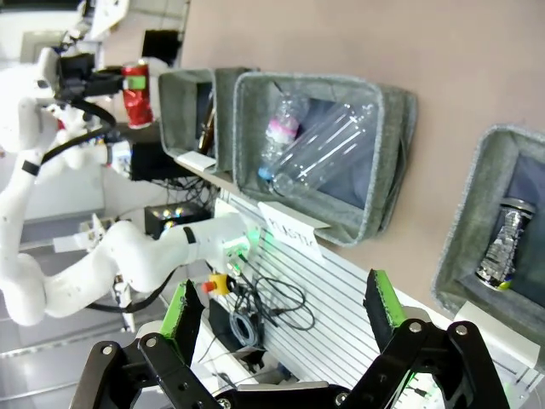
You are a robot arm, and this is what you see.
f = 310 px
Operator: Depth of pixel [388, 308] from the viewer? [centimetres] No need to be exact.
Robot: approx. 11 cm
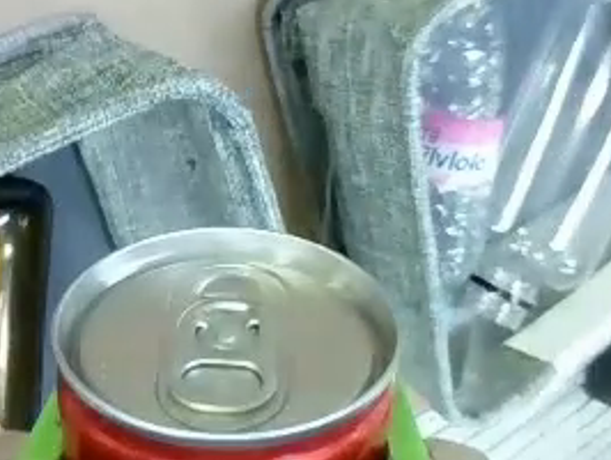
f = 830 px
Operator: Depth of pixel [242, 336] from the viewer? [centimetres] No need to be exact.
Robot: approx. 12 cm
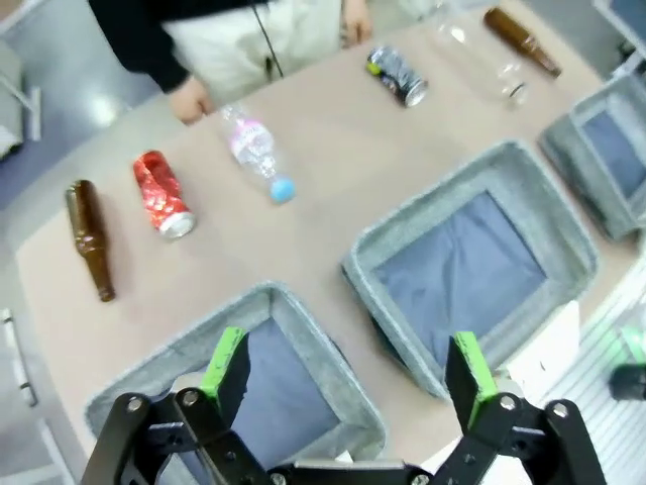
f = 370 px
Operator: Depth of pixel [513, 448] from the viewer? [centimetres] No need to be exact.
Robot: approx. 8 cm
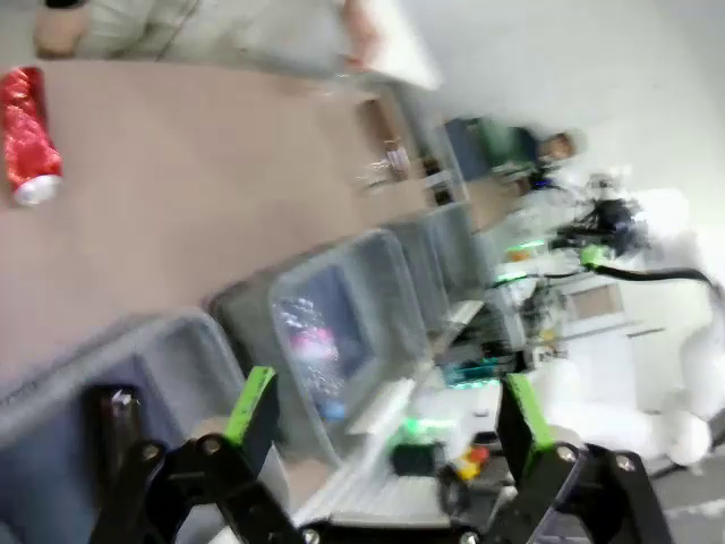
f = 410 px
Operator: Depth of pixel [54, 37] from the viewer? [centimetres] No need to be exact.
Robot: approx. 37 cm
